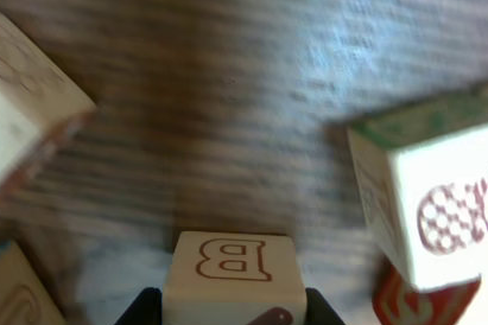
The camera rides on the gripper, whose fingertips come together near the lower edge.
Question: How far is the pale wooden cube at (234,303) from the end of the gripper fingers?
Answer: It measures 19 millimetres.

